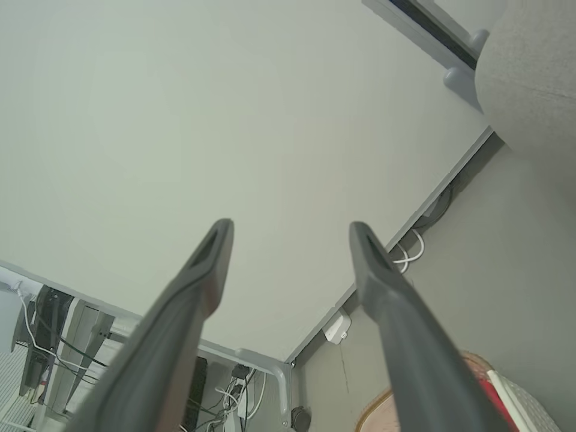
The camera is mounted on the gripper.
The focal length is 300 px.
Input: Along the viewing direction, how far away is the spot at (449, 163) (centimetres)? Leave out the unit.
Output: 67.7
Input: Along the viewing direction, how far away is the spot at (73, 102) (centimetres)? Leave out the unit.
Output: 59.0
Input: Along the viewing direction, how far away is the spot at (123, 298) (centimetres)? Leave out the unit.
Output: 83.6
Input: Along the viewing direction, how far away is the spot at (264, 231) (centimetres)? Leave out the unit.
Output: 74.7
Input: Along the viewing direction, how far away is the spot at (449, 104) (centimetres)? Leave out the unit.
Output: 61.6
Input: Along the viewing direction, how far away is the spot at (114, 92) (centimetres)? Leave out the unit.
Output: 58.4
